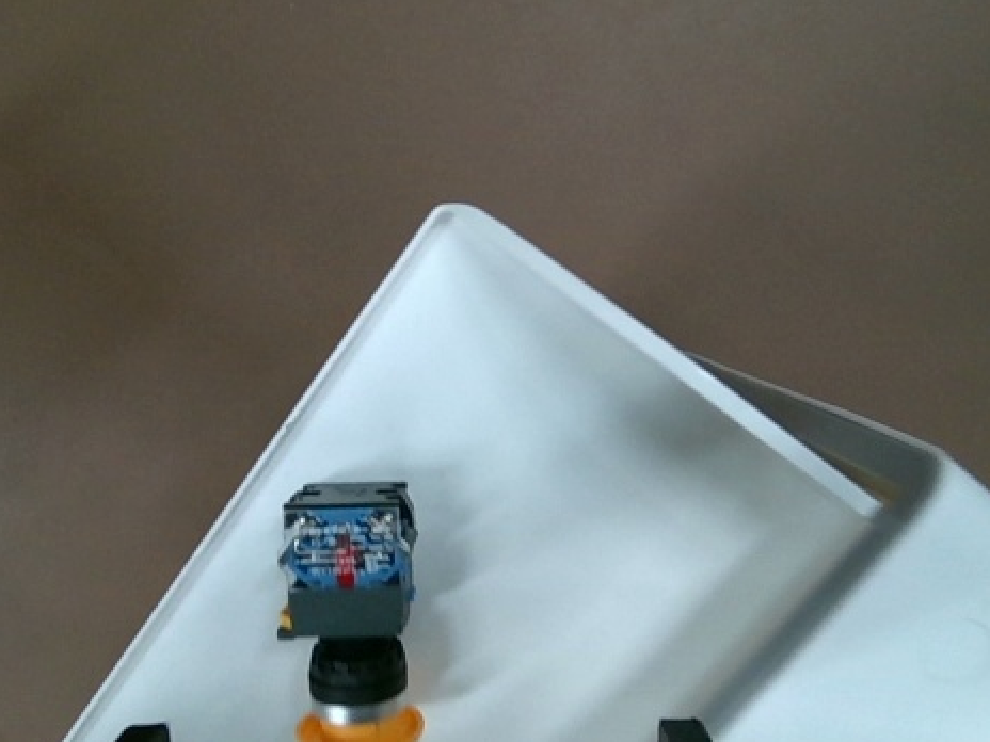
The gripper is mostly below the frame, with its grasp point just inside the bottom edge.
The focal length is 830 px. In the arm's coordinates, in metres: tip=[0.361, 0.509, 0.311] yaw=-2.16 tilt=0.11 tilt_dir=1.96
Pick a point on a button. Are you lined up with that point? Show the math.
Button: pixel (350, 613)
Where the gripper would land: (457, 533)
Offset right in the image ≈ -0.032 m
Offset up in the image ≈ -0.015 m
Image right, in the arm's axes = (cos(yaw), sin(yaw)) = (cos(-2.16), sin(-2.16)) = (-0.556, -0.831)
Image up, in the arm's axes = (-sin(yaw), cos(yaw)) = (0.831, -0.556)
Move = offset right × image right + offset up × image up = -0.032 × (-0.556, -0.831) + (-0.015) × (0.831, -0.556) = (0.005, 0.035) m
Target = tip + move = (0.361, 0.509) + (0.005, 0.035) = (0.366, 0.544) m
Distance to move = √(0.005² + 0.035²) = 0.035 m
Lined up (within 0.02 m)? 0.035 ≥ 0.02, so no
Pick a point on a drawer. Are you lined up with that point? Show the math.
Drawer: pixel (615, 474)
Where the gripper would land: (457, 533)
Offset right in the image ≈ 0.053 m
Offset up in the image ≈ 0.022 m
Image right, in the arm's axes = (cos(yaw), sin(yaw)) = (cos(-2.16), sin(-2.16)) = (-0.556, -0.831)
Image up, in the arm's axes = (-sin(yaw), cos(yaw)) = (0.831, -0.556)
Move = offset right × image right + offset up × image up = 0.053 × (-0.556, -0.831) + 0.022 × (0.831, -0.556) = (-0.011, -0.056) m
Target = tip + move = (0.361, 0.509) + (-0.011, -0.056) = (0.350, 0.453) m
Distance to move = √((-0.011)² + (-0.056)²) = 0.057 m
Lined up (within 0.02 m)? 0.057 ≥ 0.02, so no
